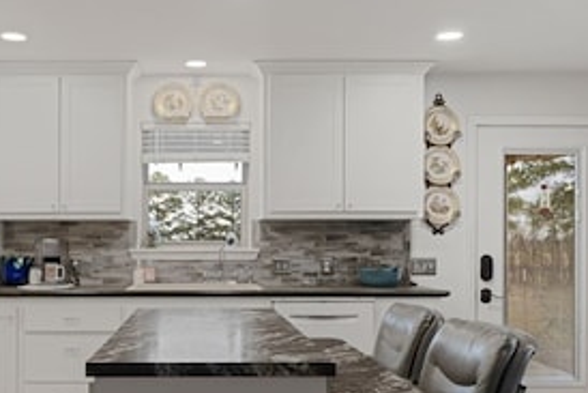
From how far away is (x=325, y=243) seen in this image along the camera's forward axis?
17.3ft

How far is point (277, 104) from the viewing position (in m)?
4.91

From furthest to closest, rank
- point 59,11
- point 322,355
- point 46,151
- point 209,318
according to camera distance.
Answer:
point 46,151 > point 59,11 > point 209,318 > point 322,355

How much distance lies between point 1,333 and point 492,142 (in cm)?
365

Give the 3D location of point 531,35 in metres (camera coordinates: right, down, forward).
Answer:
(1.35, -0.92, 4.41)

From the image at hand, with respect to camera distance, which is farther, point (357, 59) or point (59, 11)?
point (357, 59)

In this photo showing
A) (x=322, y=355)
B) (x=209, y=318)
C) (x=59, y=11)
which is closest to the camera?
(x=322, y=355)

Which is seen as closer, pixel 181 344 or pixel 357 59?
pixel 181 344

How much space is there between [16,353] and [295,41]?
2.59 metres

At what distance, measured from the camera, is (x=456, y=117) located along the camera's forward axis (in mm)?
5364

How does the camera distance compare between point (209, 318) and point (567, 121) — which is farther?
point (567, 121)

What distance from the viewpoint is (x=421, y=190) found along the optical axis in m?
5.02

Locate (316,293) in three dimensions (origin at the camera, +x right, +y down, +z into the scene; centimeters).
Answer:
(13, 61, 454)

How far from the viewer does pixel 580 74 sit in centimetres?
548

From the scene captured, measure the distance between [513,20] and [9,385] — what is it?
364cm

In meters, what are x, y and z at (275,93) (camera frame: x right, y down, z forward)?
(-0.14, -0.69, 4.91)

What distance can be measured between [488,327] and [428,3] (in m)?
1.99

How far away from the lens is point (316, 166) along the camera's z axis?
4.92m

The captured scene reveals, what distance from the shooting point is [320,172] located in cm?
492

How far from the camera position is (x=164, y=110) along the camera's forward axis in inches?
204

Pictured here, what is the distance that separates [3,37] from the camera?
413cm

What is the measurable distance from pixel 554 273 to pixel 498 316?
1.75 feet

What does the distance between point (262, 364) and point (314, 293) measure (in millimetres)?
2741
